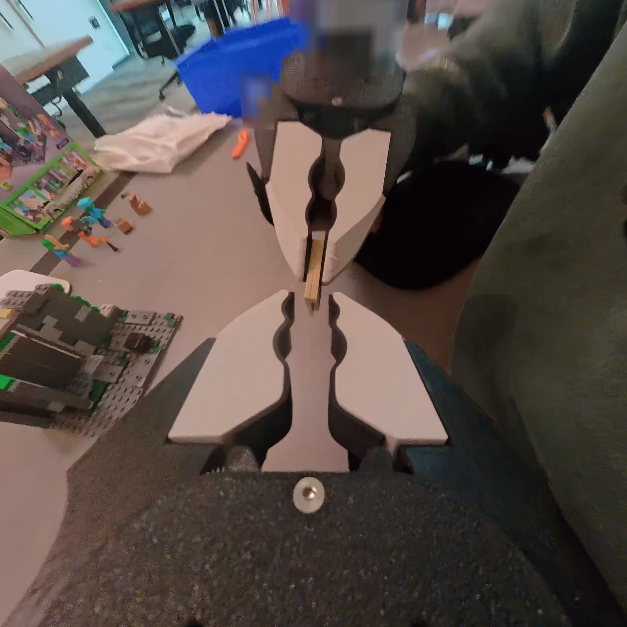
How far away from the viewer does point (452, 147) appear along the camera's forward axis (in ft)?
0.869

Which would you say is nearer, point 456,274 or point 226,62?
point 456,274

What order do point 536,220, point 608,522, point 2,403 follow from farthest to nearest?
point 2,403 > point 536,220 > point 608,522

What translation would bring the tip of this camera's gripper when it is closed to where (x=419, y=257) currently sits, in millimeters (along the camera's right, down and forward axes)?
(100, -43, 103)

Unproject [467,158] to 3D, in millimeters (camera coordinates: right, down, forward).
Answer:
(197, -198, 337)

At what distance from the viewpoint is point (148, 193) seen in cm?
45.4

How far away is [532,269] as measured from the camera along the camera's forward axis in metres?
0.148

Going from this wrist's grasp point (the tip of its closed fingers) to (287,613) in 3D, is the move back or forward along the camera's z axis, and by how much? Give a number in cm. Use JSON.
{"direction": "back", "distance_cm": 10.7}

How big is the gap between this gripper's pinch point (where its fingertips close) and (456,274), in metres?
0.174

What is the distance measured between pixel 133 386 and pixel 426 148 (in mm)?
357

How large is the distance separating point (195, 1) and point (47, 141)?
9.839ft

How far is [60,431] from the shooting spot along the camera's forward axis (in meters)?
0.240

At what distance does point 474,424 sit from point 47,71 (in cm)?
233.5

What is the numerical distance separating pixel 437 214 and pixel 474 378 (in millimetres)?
174

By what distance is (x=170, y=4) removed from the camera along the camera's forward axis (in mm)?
2663

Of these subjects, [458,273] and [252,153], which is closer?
[458,273]

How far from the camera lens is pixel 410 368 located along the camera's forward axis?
0.271 ft

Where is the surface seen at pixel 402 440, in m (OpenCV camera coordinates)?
(0.021, 0.030, 0.063)

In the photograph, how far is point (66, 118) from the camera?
3.322 metres

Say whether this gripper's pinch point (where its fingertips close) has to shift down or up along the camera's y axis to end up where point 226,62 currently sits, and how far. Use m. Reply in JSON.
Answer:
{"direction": "up", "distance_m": 0.448}

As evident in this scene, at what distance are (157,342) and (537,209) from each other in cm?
32.2

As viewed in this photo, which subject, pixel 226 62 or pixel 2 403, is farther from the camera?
pixel 226 62

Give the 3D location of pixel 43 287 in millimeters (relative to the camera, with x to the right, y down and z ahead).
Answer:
(-243, -23, 237)

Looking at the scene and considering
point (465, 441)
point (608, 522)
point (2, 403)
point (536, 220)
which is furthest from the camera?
point (2, 403)

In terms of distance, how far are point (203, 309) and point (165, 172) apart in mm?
350

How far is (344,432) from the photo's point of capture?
72 millimetres

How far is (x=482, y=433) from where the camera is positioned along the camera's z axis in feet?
0.212
